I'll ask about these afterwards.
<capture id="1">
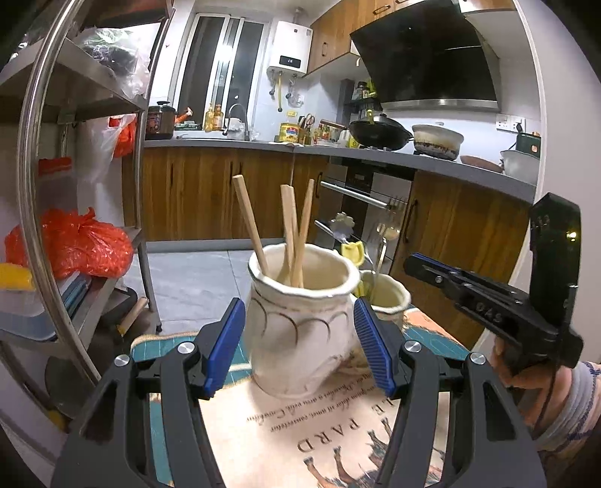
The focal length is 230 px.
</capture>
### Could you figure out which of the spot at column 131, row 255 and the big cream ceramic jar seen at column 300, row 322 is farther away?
The spot at column 131, row 255

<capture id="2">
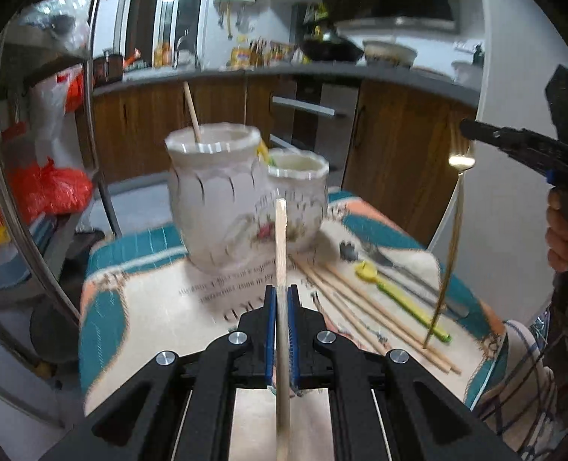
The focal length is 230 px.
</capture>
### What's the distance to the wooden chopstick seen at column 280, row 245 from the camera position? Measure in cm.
Approximately 14.5cm

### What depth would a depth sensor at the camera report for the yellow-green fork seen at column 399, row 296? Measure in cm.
Approximately 21.9cm

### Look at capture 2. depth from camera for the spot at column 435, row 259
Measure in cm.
Approximately 27.9cm

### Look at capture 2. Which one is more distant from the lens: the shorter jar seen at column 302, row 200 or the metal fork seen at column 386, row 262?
The metal fork

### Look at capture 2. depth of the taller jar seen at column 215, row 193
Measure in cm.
Approximately 17.3cm

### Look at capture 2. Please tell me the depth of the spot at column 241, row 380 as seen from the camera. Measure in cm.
Approximately 6.3cm

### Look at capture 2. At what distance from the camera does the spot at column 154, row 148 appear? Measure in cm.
Approximately 131.1cm

